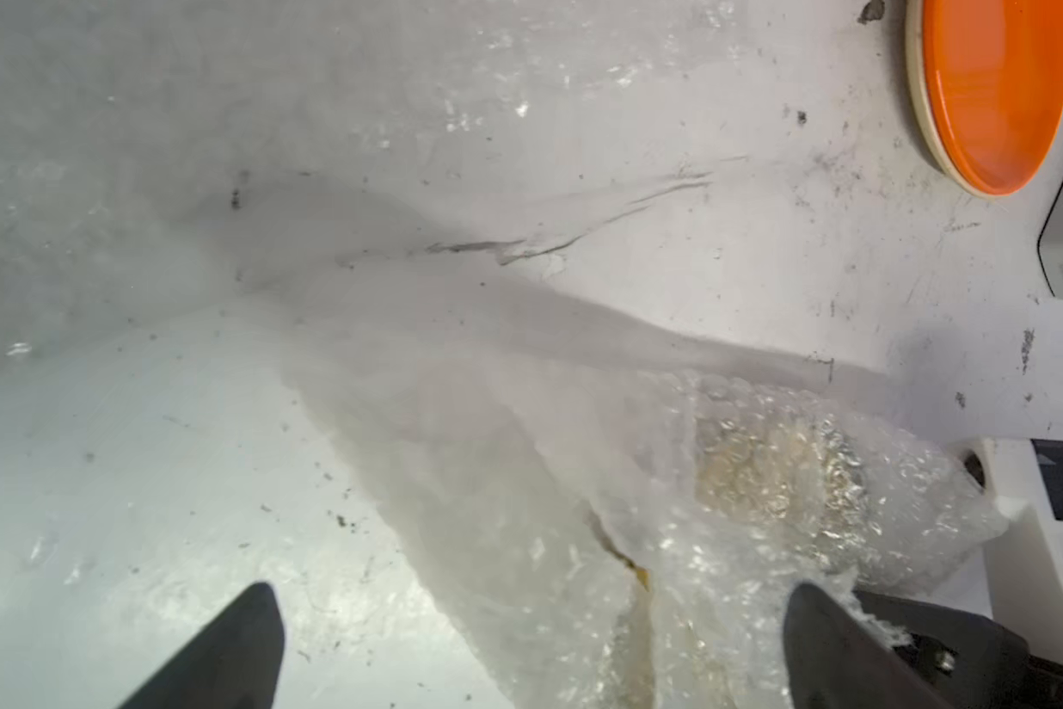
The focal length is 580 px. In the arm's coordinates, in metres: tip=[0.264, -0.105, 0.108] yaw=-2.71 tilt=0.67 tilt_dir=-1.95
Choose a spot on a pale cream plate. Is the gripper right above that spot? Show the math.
Pale cream plate: pixel (915, 49)
Going straight down, the gripper lands at: (399, 461)
Error right in the image ≈ 0.233 m
Error up in the image ≈ 0.147 m
Image right, in the arm's axes = (cos(yaw), sin(yaw)) = (cos(-2.71), sin(-2.71)) = (-0.908, -0.418)
Image up, in the arm's axes = (-sin(yaw), cos(yaw)) = (0.418, -0.908)
Move = error right × image right + error up × image up = 0.233 × (-0.908, -0.418) + 0.147 × (0.418, -0.908) = (-0.150, -0.231) m
Target = tip + move = (0.264, -0.105) + (-0.150, -0.231) = (0.114, -0.336) m
Distance to move = √((-0.150)² + (-0.231)²) = 0.275 m
Lined up (within 0.02 m)? 0.275 ≥ 0.02, so no
